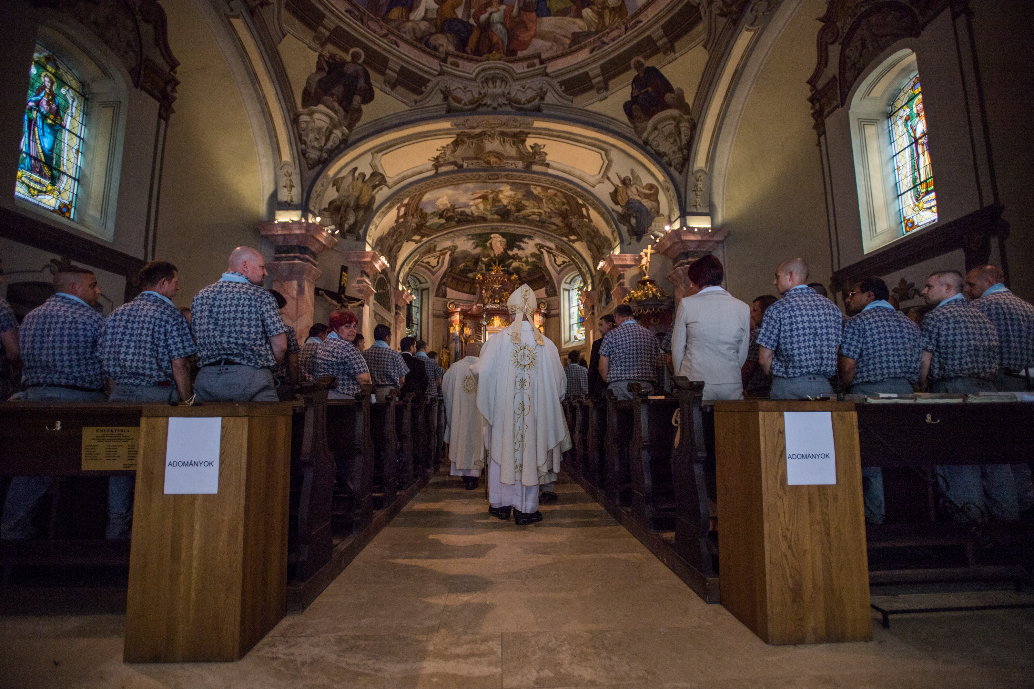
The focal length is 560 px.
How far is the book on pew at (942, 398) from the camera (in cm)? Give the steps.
Edges: (915, 397), (964, 398)
Actual size ≈ 22.7 cm
Apparent size = √((964 − 915)² + (398 − 397)²) = 49 px
Distance from the camera = focal length × actual size ÷ apparent size = 560 × 22.7 ÷ 49 = 259.4 cm
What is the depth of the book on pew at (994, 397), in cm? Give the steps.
Edges: (967, 397), (1017, 397)
Actual size ≈ 23.0 cm
Apparent size = 1017 − 967 = 50 px
Distance from the camera = focal length × actual size ÷ apparent size = 560 × 23.0 ÷ 50 = 257.6 cm
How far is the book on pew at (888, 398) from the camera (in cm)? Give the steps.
Edges: (866, 398), (915, 399)
Actual size ≈ 22.4 cm
Apparent size = √((915 − 866)² + (399 − 398)²) = 49 px
Distance from the camera = focal length × actual size ÷ apparent size = 560 × 22.4 ÷ 49 = 256.0 cm
